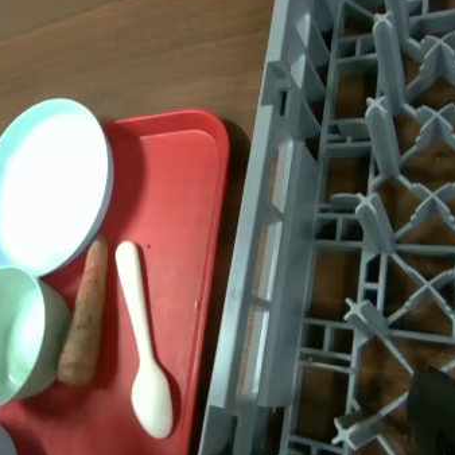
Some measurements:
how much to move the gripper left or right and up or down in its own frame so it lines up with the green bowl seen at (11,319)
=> To center the green bowl seen at (11,319) on the tool axis, the gripper moves 0.182 meters left and 0.183 meters down.
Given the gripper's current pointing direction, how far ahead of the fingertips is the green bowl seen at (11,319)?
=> Looks like 0.268 meters.
